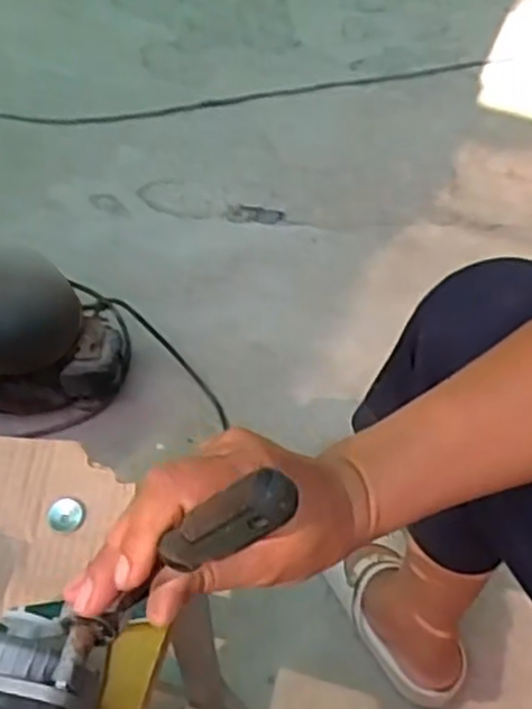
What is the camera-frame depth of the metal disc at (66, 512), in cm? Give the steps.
Edges: (46, 514), (85, 514)
Physical size across the view ≈ 2.3 cm
Apparent size = 85 - 46 = 39 px
Focal length ≈ 770 px
Distance = focal length × physical size / apparent size = 770 × 2.3 / 39 = 45.4 cm
